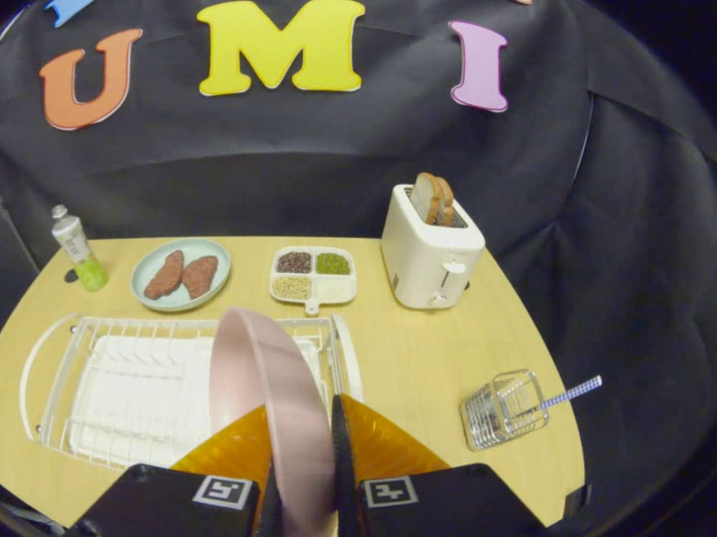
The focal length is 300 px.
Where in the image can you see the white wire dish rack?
[129,387]

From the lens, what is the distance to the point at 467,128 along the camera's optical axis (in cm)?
65.8

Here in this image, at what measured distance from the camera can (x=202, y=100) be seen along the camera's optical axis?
19.32 inches

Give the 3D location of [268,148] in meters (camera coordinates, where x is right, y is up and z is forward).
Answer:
(-0.197, 0.322, 0.616)

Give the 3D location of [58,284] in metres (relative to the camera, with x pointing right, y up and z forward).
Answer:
(-0.723, -0.033, 0.446)

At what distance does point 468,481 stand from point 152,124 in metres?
0.795

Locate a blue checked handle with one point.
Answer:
(571, 393)

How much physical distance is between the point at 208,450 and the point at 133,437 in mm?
346

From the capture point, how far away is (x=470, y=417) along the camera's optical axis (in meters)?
0.349

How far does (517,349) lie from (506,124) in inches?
25.53

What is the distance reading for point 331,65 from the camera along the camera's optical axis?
50.3cm

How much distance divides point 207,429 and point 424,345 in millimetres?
372

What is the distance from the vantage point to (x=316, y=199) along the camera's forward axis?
73.2 cm

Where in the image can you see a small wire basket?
[504, 408]

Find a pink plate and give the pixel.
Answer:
[268, 387]

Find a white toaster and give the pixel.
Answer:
(429, 249)

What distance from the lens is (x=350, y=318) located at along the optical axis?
52.5 centimetres

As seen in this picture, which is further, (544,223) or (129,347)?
(544,223)

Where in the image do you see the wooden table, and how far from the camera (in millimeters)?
(427, 367), 454 millimeters

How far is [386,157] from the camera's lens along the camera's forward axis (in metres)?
0.689

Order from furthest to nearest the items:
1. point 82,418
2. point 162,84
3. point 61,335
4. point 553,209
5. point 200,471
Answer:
point 553,209
point 162,84
point 61,335
point 82,418
point 200,471

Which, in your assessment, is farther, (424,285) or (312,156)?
(312,156)

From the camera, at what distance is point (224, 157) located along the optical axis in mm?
604
